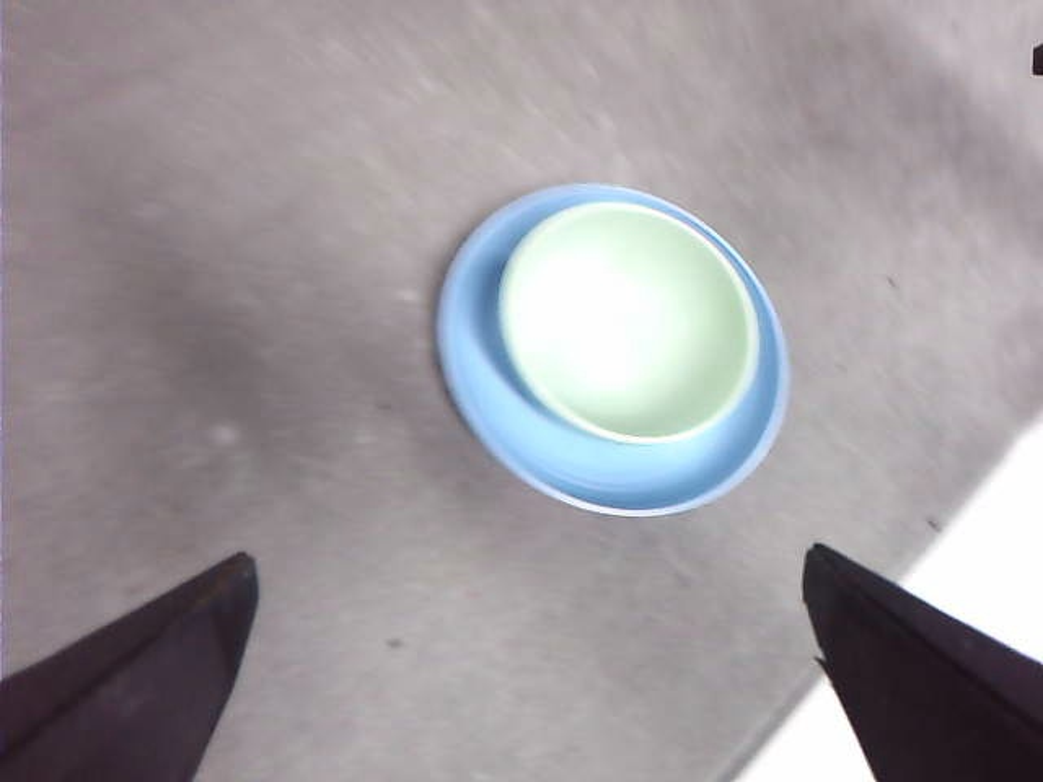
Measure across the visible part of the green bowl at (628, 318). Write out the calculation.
Physical size ~ 14.5 cm
Edges: (510, 257), (745, 388)
Size in pixels = sqrt((745 - 510)**2 + (388 - 257)**2) = 269 px
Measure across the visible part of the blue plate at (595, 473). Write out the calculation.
Physical size ~ 20.4 cm
Edges: (484, 223), (740, 480)
Size in pixels = sqrt((740 - 484)**2 + (480 - 223)**2) = 363 px
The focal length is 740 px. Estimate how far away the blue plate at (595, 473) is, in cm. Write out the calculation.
Depth = focal length * physical size / size in pixels = 740 * 20.4 / 363 = 41.6 cm
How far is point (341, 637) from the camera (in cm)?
35.9
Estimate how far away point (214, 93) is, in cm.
45.2
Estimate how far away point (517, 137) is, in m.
0.487
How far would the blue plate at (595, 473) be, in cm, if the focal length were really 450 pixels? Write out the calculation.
Depth = focal length * physical size / size in pixels = 450 * 20.4 / 363 = 25.3 cm
